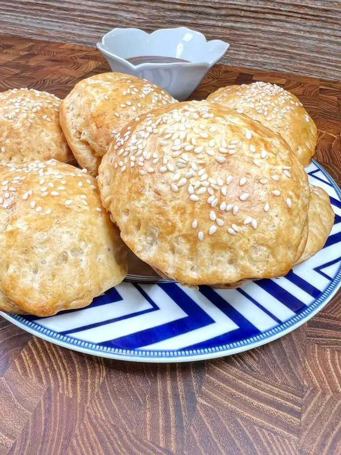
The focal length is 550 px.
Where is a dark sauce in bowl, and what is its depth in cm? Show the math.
Location: (154, 59)
Edges: (125, 59), (188, 60)
Size in the image = √((188 − 125)² + (60 − 59)²) = 63 px
Physical size ≈ 5.2 cm
Depth = focal length × physical size / size in the image = 550 × 5.2 / 63 = 45.4 cm
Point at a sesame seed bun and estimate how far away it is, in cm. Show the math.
Location: (207, 194)
Edges: (109, 152), (305, 238)
Size in the image = √((305 − 109)² + (238 − 152)²) = 214 px
Physical size ≈ 11.2 cm
Depth = focal length × physical size / size in the image = 550 × 11.2 / 214 = 28.8 cm
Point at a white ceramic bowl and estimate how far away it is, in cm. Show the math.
Location: (165, 48)
Edges: (97, 46), (218, 59)
Size in the image = √((218 − 97)² + (59 − 46)²) = 122 px
Physical size ≈ 10.3 cm
Depth = focal length × physical size / size in the image = 550 × 10.3 / 122 = 46.4 cm
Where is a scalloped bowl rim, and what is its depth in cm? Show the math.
Location: (159, 65)
Edges: (97, 45), (227, 49)
Size in the image = √((227 − 97)² + (49 − 45)²) = 130 px
Physical size ≈ 10.0 cm
Depth = focal length × physical size / size in the image = 550 × 10.0 / 130 = 42.3 cm
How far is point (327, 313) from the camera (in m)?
0.31
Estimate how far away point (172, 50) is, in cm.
48.3
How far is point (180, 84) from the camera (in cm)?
43.2
